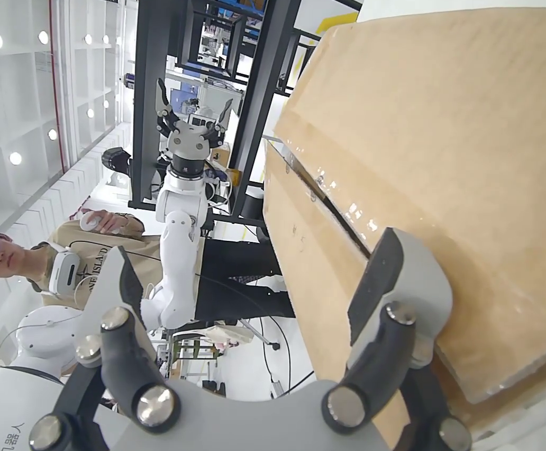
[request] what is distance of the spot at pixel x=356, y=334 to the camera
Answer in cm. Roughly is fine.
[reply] 8 cm or so.
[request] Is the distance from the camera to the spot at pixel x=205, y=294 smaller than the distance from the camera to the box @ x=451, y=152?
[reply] nope
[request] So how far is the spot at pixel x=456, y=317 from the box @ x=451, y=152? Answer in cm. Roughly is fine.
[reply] Roughly 6 cm.
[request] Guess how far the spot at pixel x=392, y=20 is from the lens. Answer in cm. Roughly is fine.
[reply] Close to 16 cm.
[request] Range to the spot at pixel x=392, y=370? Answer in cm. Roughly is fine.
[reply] It's about 6 cm away.
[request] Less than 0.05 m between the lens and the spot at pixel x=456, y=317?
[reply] nope
